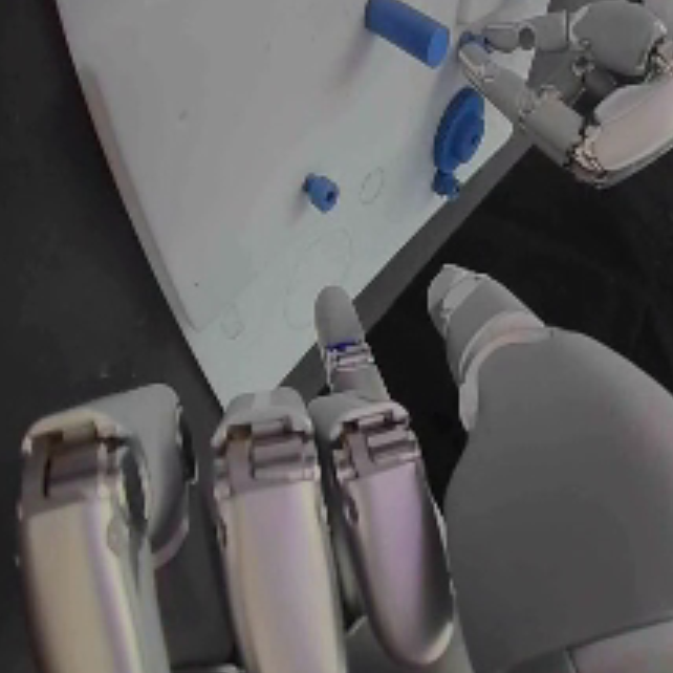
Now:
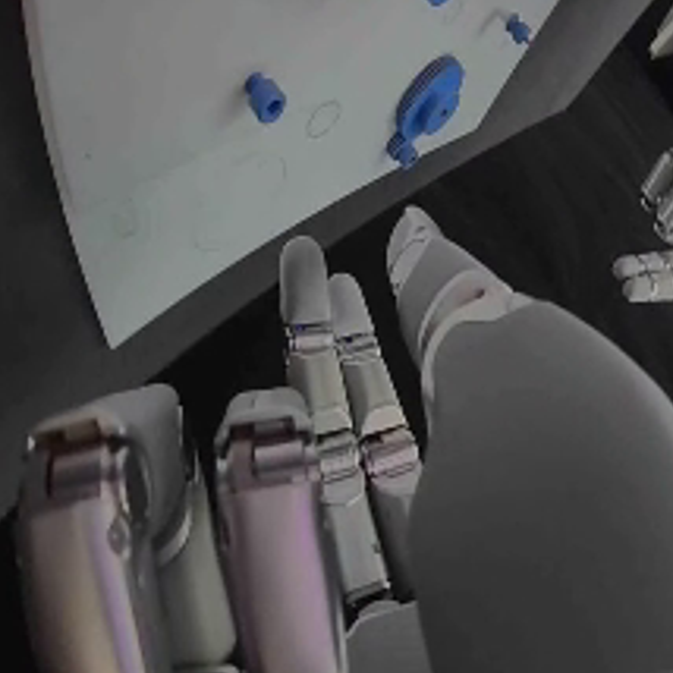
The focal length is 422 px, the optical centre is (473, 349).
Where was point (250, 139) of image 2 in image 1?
[317, 226]
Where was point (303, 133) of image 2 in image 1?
[358, 204]
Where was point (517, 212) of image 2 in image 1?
[576, 196]
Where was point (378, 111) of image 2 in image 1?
[417, 160]
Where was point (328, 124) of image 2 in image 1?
[378, 188]
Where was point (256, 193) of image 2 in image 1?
[332, 267]
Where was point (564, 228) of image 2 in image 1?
[625, 195]
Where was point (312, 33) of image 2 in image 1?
[345, 124]
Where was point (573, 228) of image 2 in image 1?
[634, 191]
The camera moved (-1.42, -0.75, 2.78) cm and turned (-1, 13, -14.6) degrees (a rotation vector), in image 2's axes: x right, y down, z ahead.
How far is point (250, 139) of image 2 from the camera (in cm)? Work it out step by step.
Same point in image 1: (317, 226)
Lens distortion: too large to triangulate
Depth by eye ≈ 17.5 cm
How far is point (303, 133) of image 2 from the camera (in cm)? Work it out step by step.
Same point in image 1: (358, 204)
Lens distortion: too large to triangulate
Depth by eye ≈ 20.9 cm
